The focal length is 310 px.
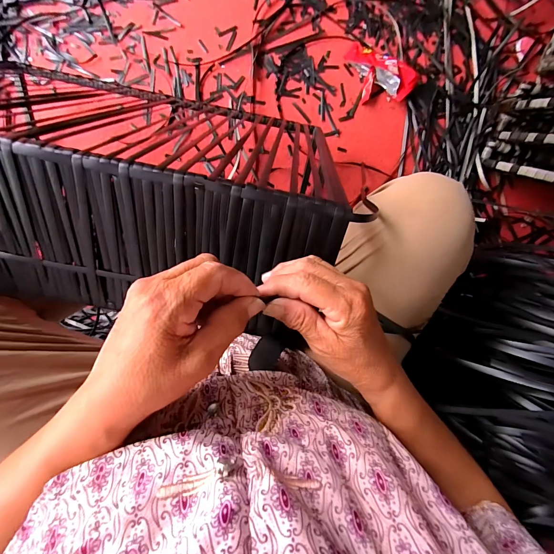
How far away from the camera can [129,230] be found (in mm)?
315

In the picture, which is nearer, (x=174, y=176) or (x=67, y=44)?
(x=174, y=176)

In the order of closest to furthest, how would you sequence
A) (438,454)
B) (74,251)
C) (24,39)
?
1. (438,454)
2. (74,251)
3. (24,39)

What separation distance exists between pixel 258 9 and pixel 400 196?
0.747 m

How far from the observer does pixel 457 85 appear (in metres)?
0.814

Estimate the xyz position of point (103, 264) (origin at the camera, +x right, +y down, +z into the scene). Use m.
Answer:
(-0.195, -0.014, 0.343)

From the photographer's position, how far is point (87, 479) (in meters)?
0.197

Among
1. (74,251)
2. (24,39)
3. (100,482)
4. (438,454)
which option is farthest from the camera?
(24,39)

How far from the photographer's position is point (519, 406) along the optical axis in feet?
1.248

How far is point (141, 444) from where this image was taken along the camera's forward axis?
20.7 cm

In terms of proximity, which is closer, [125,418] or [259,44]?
[125,418]

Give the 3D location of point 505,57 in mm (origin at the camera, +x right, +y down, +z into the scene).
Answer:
(621, -597, 831)

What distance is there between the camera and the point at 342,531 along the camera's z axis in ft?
0.572

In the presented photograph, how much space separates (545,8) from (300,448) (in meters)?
1.229

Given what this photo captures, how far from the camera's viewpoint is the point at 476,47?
81.0cm

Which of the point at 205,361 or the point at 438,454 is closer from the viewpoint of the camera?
the point at 205,361

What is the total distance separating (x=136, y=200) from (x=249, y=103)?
626mm

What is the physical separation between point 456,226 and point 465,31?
2.698ft

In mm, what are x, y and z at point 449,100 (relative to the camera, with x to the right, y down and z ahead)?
(457, -467, 810)

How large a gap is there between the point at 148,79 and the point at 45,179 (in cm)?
65.4

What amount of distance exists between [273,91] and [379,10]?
352 millimetres

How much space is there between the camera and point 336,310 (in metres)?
0.231

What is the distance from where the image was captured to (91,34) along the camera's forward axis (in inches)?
30.60
